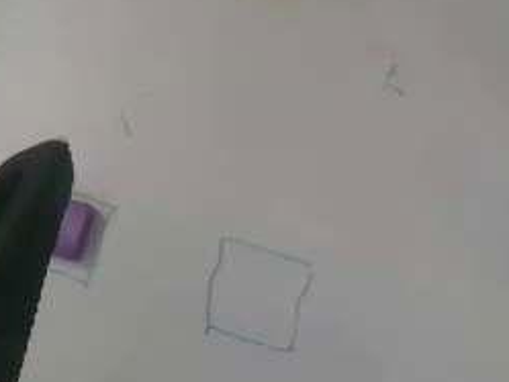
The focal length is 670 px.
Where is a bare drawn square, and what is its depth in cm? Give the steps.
Position in the image: (260, 280)
Endpoints: (245, 339), (269, 251)
Apparent span = √((269 − 245)² + (339 − 251)²) = 91 px
Actual span ≈ 4.7 cm
Depth = focal length × actual span / apparent span = 670 × 4.7 / 91 = 34.6 cm
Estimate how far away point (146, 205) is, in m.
0.35
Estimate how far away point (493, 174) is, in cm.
36.0
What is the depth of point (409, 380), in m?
0.34
